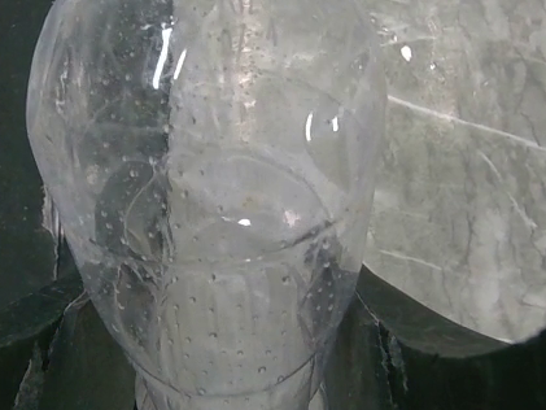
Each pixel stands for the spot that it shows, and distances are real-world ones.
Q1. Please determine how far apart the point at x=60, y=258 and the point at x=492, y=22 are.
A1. 27.1 cm

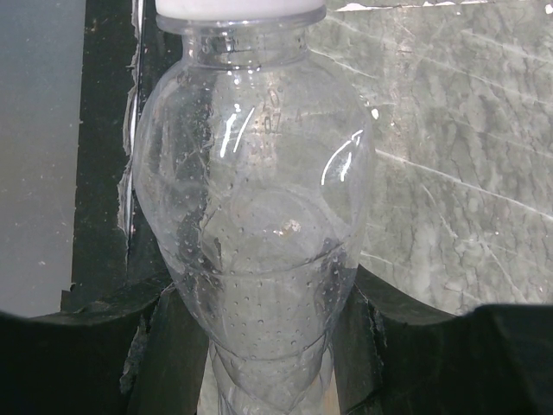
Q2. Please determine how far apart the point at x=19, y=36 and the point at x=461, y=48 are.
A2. 38.2 cm

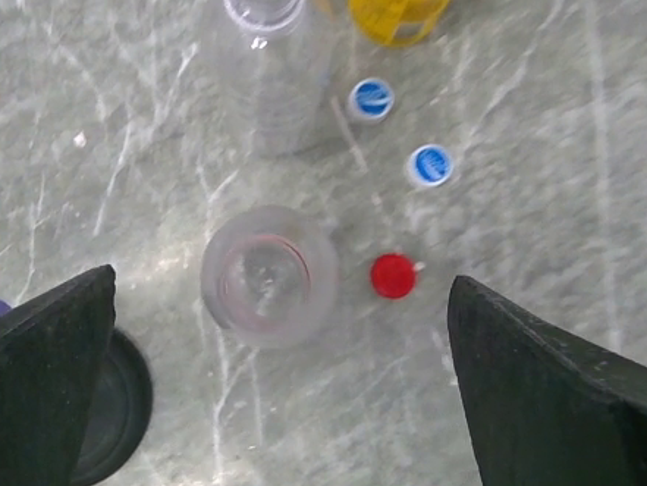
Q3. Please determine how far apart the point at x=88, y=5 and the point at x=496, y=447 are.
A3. 41.5 cm

